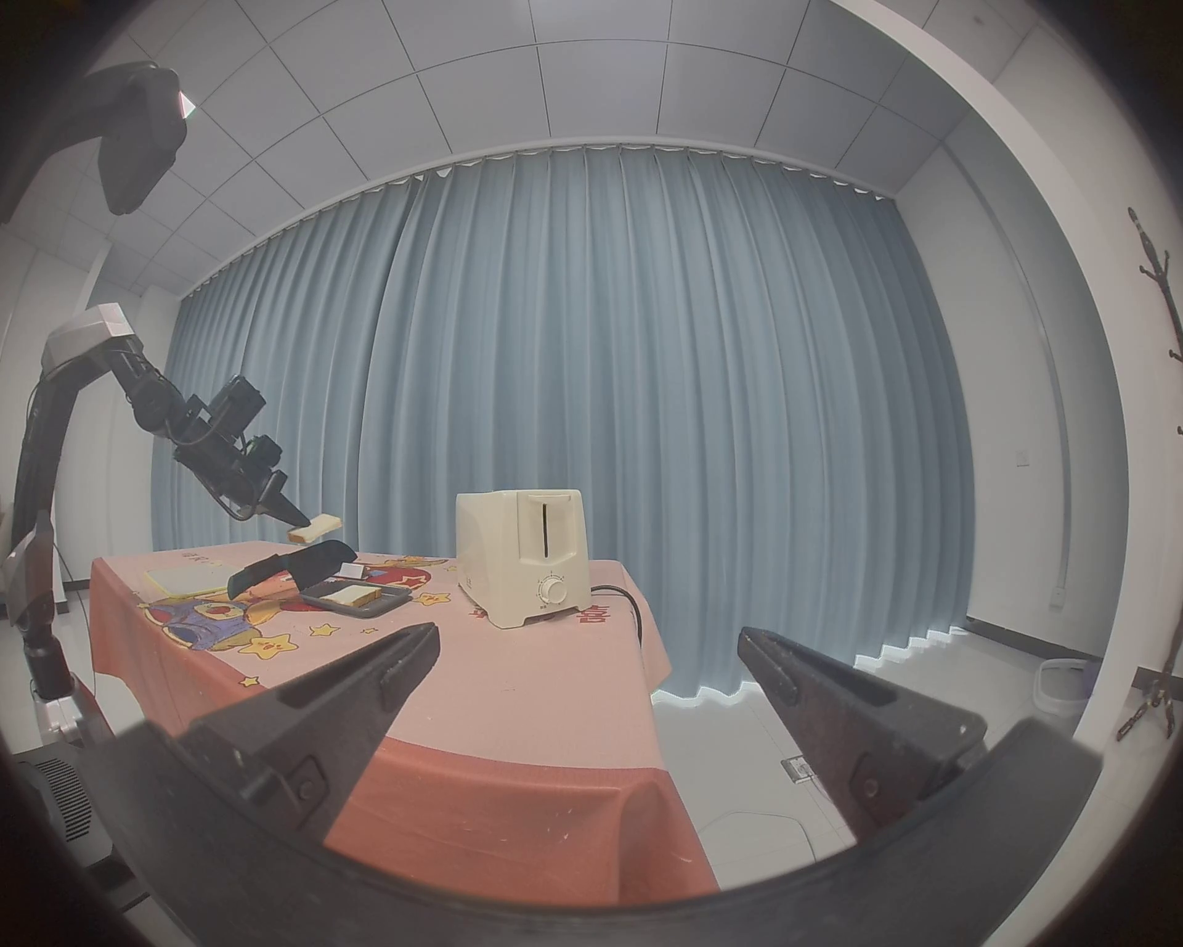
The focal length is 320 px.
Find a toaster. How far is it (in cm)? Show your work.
Position in the image: (519, 541)
Endpoints: (517, 490), (527, 617)
Span in the image = sqrt((527 - 517)**2 + (617 - 490)**2) = 127 px
Real span ~ 15.2 cm
Depth = focal length * real span / span in the image = 320 * 15.2 / 127 = 38.3 cm
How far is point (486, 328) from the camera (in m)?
1.302
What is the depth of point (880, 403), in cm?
119.5
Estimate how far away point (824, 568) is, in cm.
117.1
